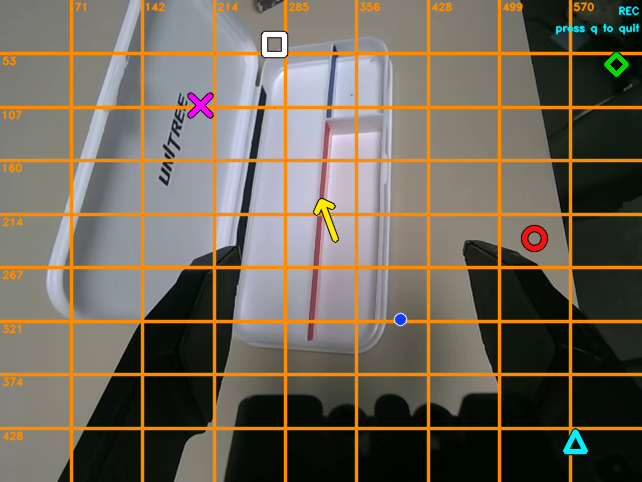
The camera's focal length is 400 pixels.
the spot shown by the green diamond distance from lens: 100.5 centimeters.
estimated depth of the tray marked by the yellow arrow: 23.4 centimeters.
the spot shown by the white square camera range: 29.6 centimeters.
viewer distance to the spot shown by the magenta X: 22.9 centimeters.
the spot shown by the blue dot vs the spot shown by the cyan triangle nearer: The spot shown by the cyan triangle.
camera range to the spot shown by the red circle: 20.2 centimeters.
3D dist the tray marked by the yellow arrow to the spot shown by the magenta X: 8.9 centimeters.
